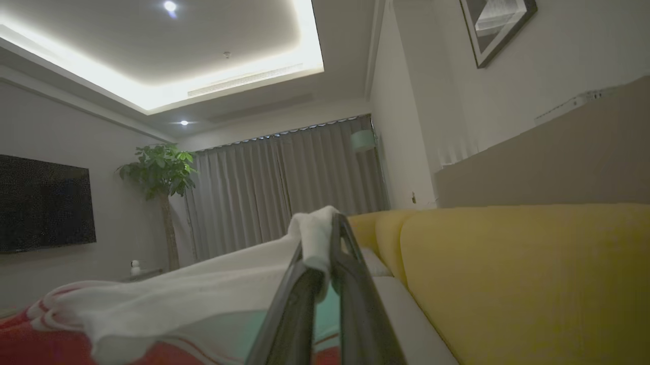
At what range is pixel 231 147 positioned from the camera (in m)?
3.766

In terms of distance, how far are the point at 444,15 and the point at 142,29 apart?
236.8 cm

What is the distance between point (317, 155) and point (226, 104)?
136.4 centimetres

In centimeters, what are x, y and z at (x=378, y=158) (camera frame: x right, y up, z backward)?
(74.5, 62.7, -355.3)

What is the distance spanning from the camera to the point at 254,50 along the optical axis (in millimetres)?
2530

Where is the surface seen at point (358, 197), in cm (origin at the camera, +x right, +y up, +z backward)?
(46.8, 7.0, -353.6)

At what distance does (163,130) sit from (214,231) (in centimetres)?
162.5

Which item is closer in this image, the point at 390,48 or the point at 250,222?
the point at 390,48

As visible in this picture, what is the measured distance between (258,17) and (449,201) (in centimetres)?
216.8

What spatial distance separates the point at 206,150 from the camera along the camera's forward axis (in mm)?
3794

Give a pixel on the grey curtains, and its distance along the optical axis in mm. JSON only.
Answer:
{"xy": [284, 188], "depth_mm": 3646}

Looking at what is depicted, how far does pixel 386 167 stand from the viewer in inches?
124.22

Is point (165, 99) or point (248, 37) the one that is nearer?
point (248, 37)

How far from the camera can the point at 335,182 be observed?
3582 millimetres

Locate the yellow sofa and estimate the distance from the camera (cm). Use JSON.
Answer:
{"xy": [508, 284], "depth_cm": 41.3}

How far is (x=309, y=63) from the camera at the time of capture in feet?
9.319

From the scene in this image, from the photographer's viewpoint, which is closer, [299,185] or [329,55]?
[329,55]

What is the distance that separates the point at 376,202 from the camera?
11.519 ft

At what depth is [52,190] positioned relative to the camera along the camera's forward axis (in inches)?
76.47
